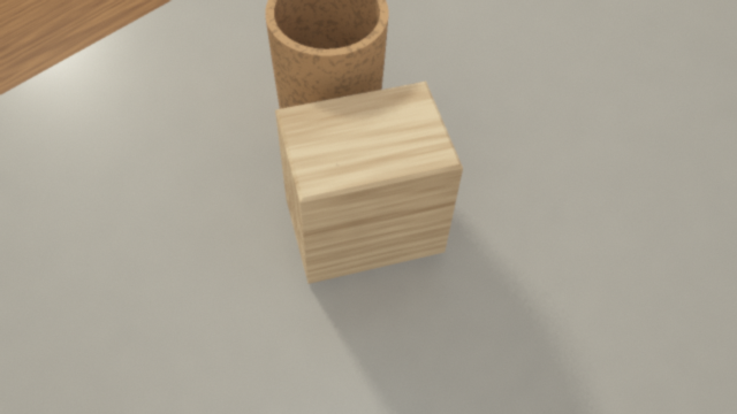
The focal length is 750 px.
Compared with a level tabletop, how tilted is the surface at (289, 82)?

Roughly 88 degrees

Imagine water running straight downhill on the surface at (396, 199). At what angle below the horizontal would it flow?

Roughly 90 degrees

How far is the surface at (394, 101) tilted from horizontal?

Roughly 0 degrees

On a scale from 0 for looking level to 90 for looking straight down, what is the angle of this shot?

Roughly 57 degrees

